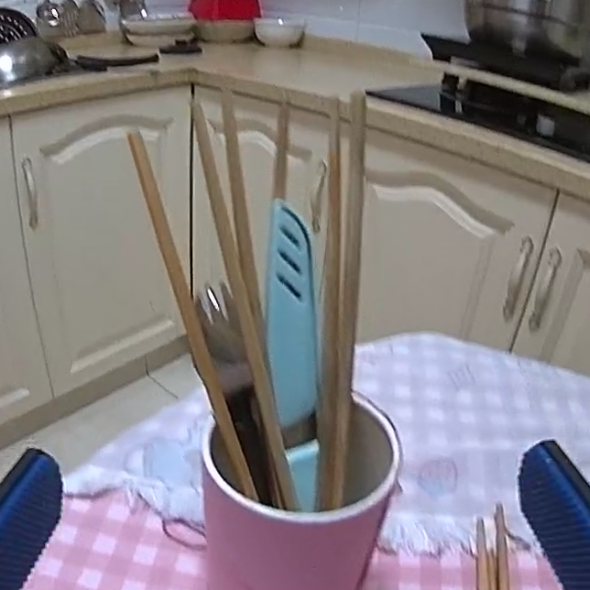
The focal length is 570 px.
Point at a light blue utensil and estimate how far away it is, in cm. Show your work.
Pixel: (290, 301)
Edges: (288, 205), (294, 485)
Span in pixels = sqrt((294 - 288)**2 + (485 - 205)**2) = 280 px
Actual span ~ 12.4 cm
Distance from the camera = focal length * actual span / span in pixels = 570 * 12.4 / 280 = 25.2 cm
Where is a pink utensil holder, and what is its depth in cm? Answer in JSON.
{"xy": [285, 574], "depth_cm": 20.7}
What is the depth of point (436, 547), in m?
0.294
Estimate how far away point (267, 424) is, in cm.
23.3
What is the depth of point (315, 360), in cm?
24.9
